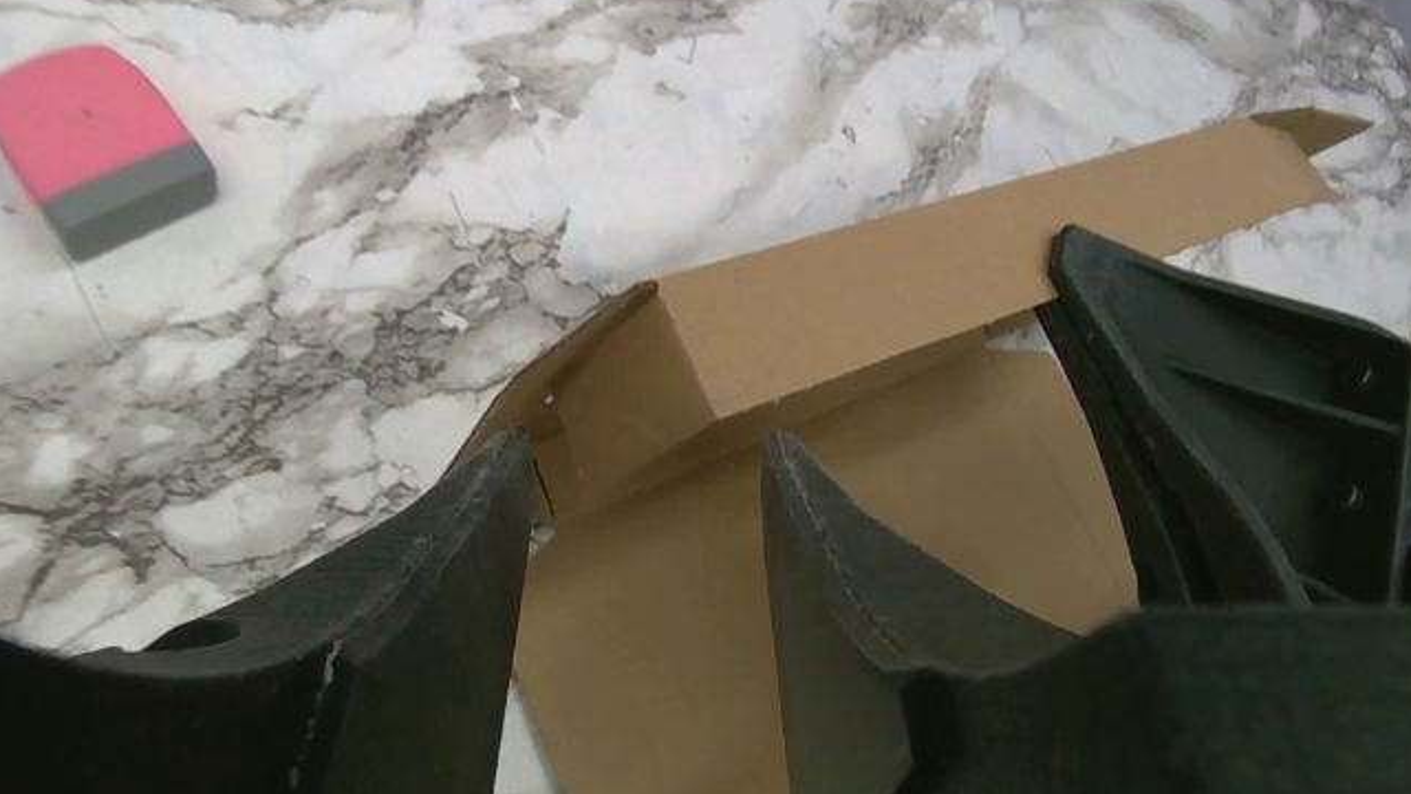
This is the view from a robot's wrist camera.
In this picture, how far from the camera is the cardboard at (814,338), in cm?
Maybe 18.8cm.
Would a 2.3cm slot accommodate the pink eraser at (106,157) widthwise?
No
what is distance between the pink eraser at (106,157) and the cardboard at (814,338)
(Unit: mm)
Estimated: 201mm.
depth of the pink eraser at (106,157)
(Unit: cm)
Somewhere near 25.6cm.
